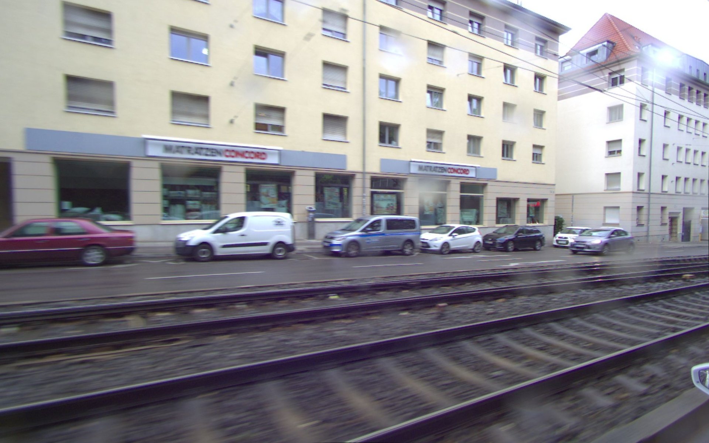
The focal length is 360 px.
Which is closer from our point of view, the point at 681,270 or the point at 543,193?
the point at 681,270

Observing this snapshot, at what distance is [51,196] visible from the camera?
14573mm

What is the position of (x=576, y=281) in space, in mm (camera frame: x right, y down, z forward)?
(5309, 1323, 8803)

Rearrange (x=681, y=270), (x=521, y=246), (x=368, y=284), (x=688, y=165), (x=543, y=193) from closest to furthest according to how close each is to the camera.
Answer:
(x=368, y=284) < (x=681, y=270) < (x=521, y=246) < (x=543, y=193) < (x=688, y=165)

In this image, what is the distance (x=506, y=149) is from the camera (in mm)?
29246

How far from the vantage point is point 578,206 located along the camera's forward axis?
118ft

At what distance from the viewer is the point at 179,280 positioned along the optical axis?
7.70m

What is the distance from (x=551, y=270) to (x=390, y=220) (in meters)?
7.38

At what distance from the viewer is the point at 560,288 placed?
8.03 meters

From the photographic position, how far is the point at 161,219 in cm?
1636

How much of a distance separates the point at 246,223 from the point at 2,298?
22.7ft

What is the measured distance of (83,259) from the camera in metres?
11.0

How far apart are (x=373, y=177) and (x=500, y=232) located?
7.96 meters

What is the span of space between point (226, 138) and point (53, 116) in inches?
256

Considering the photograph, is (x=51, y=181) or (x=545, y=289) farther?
(x=51, y=181)

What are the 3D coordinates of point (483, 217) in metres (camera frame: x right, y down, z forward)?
(9.47, -0.46, 27.31)

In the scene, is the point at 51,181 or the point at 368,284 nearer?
the point at 368,284

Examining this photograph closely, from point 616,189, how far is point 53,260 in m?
39.1

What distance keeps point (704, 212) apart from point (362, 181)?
4049 cm

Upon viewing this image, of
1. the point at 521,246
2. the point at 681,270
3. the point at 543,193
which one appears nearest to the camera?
the point at 681,270

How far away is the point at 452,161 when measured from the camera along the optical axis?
25233 millimetres

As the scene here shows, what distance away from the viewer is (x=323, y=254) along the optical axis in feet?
49.9

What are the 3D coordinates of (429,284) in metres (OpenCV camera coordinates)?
(1.60, 1.29, 8.08)
